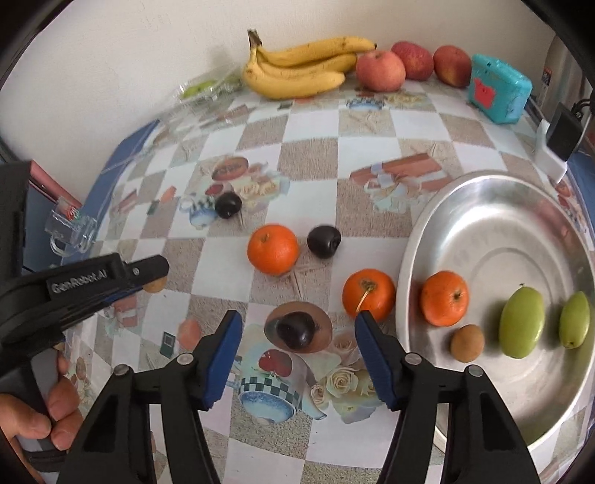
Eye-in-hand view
Q1. For this image, determine the depth of the surface at (x=373, y=117). In cm, please. Leave out the unit.
A1. 22.6

Q2. Check whether the surface at (x=318, y=191) lies at a greater depth than the surface at (x=331, y=119). True or false?
A2. False.

Q3. Is the surface at (x=322, y=208) nearer than 10 cm to the camera or not? True or false?
A3. False.

Q4. is the surface at (x=202, y=158) further away than 60 cm from cam
True or false?
A4. False.

Q5. Please tell me the depth of the surface at (x=431, y=206) as seen from the camera. In cm, please. Leave out the unit.
A5. 13.8

Q6. Compute the norm of the vector from the surface at (x=318, y=191) to the surface at (x=373, y=117). In cm, please. Leave out the unit.
A6. 13.0

Q7. How far into the scene is the surface at (x=405, y=153), counting from the camera in cm? Leave out the unit.
A7. 19.6

Q8. What is the distance between the surface at (x=202, y=158) and the surface at (x=331, y=119), measured point to point in cm? Leave out the unit.
A8. 18.4

